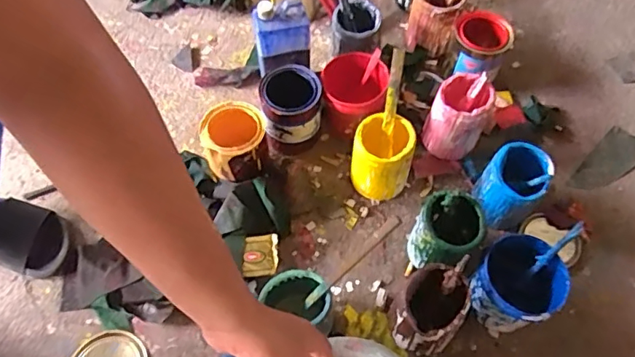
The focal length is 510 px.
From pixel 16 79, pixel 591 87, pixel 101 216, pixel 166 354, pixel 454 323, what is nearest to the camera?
pixel 16 79

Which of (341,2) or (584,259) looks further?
(341,2)

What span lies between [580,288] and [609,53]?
54.9cm

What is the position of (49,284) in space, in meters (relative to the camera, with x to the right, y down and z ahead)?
(-0.438, 0.173, 0.841)

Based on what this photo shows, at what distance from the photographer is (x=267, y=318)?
1.474 feet

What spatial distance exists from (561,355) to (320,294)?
40.2 centimetres

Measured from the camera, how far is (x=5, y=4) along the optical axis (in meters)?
0.291

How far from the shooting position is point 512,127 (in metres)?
0.995

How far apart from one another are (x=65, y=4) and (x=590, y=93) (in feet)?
3.360

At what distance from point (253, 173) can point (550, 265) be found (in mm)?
495

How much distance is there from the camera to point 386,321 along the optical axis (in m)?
0.830

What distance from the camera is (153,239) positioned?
1.268 ft

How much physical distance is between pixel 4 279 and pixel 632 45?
130.4cm

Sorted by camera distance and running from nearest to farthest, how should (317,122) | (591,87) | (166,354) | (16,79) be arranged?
(16,79), (166,354), (317,122), (591,87)

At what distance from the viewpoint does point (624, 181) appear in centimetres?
94.6

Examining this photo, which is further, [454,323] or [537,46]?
[537,46]

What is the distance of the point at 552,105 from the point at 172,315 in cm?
82.0

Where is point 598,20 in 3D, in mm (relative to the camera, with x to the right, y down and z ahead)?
(627, -351, 1147)

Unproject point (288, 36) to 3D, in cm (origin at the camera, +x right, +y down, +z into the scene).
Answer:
(-5.2, -24.9, 90.5)

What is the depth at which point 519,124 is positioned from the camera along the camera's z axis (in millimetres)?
999

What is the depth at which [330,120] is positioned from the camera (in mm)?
978

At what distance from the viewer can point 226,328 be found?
433mm

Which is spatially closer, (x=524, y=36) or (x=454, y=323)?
(x=454, y=323)
